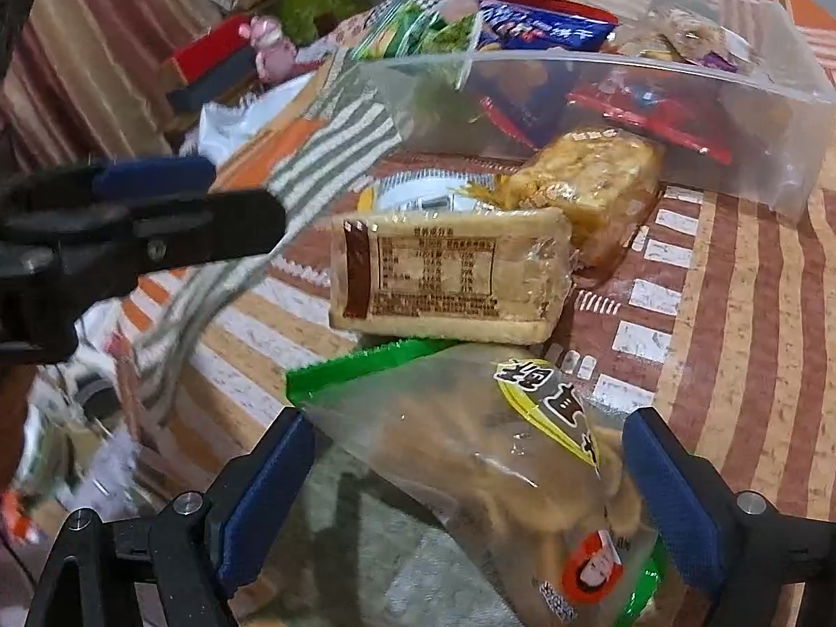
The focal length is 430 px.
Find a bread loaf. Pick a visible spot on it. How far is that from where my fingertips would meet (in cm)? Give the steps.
Where the fingertips would meet: at (470, 422), depth ≈ 12.9 cm
Bread loaf: at (469, 277), depth ≈ 10.6 cm
Forward = object depth − fingertip depth = 10.6 − 12.9 = -2.3 cm
Right of the fingertips ≈ 0.0 cm
Down from the fingertips ≈ -4.3 cm
Distance = √(forward² + right² + down²) = √((-2.3)² + 0.0² + (-4.3)²) = 4.9 cm
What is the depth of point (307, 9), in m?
1.24
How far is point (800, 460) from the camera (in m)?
0.10
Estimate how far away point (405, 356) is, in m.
0.11
